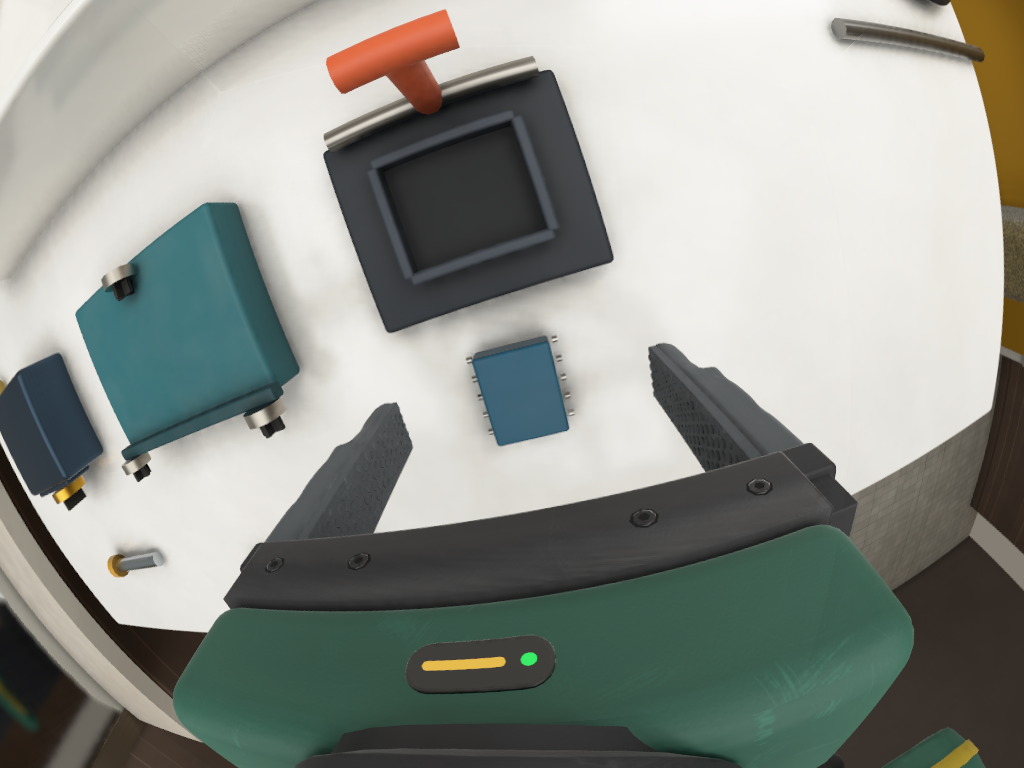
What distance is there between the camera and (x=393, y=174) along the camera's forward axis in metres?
0.20

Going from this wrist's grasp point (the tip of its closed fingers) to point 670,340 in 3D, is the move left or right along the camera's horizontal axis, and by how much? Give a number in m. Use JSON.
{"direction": "right", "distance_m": 0.090}

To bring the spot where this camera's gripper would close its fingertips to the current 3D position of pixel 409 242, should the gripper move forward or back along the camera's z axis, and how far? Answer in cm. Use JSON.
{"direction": "forward", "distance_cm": 2.3}

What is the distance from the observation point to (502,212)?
203mm

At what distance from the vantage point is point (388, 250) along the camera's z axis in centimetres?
21.3

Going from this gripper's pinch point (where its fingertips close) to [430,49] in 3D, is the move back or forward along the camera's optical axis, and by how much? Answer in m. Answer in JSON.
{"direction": "back", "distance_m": 0.074}

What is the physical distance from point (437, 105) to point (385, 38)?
6.9cm

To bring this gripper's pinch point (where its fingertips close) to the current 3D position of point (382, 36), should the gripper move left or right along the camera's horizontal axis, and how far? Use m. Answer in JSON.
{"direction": "left", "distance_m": 0.049}

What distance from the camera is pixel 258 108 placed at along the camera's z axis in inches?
7.70

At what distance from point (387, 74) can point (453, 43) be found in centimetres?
2.6

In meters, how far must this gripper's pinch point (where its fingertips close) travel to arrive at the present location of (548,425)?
0.07

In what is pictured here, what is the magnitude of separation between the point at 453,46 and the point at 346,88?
3.9 cm

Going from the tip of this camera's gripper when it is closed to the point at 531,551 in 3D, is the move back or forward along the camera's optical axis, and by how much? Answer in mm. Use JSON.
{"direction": "back", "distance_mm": 121}

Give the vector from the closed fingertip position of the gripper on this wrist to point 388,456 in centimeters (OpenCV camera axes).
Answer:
(-5.5, 2.2, -2.1)

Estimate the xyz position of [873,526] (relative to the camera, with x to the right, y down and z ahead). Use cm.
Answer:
(161.5, 63.6, 137.9)

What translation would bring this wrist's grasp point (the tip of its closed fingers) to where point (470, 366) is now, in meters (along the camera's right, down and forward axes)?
(-0.030, -0.017, 0.069)

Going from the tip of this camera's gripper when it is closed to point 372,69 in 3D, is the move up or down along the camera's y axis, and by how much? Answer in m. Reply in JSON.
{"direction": "up", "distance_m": 0.112}

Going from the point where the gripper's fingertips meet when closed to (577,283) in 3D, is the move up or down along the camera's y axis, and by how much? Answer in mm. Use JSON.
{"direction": "up", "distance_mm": 63}

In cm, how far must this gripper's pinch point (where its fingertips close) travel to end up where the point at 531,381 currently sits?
5.4

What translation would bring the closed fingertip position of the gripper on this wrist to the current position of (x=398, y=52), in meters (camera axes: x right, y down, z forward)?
(-0.043, -0.116, -0.076)
